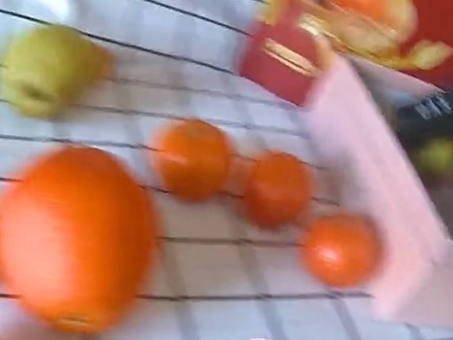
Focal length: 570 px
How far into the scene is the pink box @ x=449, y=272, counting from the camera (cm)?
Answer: 27.8 cm
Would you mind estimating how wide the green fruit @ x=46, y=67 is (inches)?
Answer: 2.1 in
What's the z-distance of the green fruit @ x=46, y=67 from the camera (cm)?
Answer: 30.8 cm
